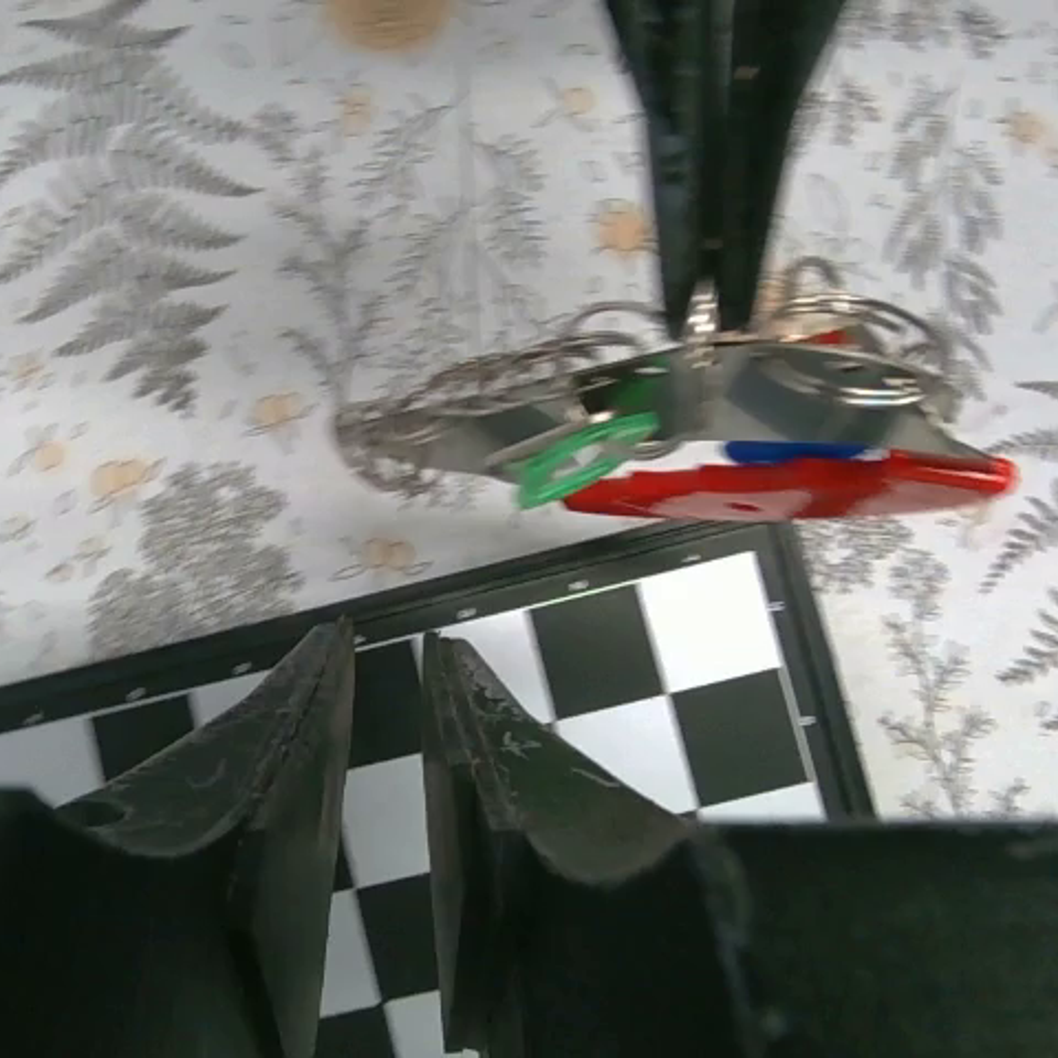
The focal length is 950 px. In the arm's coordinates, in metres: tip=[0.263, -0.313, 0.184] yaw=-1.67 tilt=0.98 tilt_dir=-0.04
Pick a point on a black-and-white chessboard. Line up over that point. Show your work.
Black-and-white chessboard: at (644, 629)
Going straight down, the gripper lands at: (432, 649)
Gap right in the image ≈ 0.067 m
Gap up in the image ≈ 0.008 m
Image right, in the arm's axes = (cos(yaw), sin(yaw)) = (cos(-1.67), sin(-1.67)) = (-0.099, -0.995)
Image up, in the arm's axes = (-sin(yaw), cos(yaw)) = (0.995, -0.099)
Move = gap right × image right + gap up × image up = 0.067 × (-0.099, -0.995) + 0.008 × (0.995, -0.099) = (0.001, -0.067) m
Target = tip + move = (0.263, -0.313) + (0.001, -0.067) = (0.264, -0.380) m
Distance to move = √(0.001² + (-0.067)²) = 0.067 m
Lined up already (within 0.02 m)? 0.067 ≥ 0.02, so no
